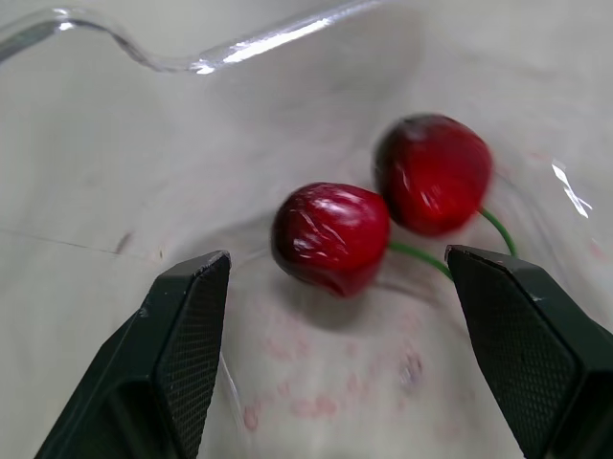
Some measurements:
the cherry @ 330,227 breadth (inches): 1.2
